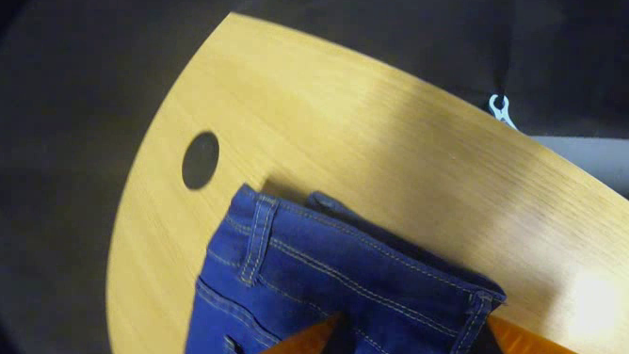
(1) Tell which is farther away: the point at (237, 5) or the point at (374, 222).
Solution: point at (237, 5)
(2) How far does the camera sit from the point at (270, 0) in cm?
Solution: 33.0
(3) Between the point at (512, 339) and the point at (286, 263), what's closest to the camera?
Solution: point at (512, 339)
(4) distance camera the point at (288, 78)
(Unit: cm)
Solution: 22.4
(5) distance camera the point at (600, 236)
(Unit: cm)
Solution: 9.0
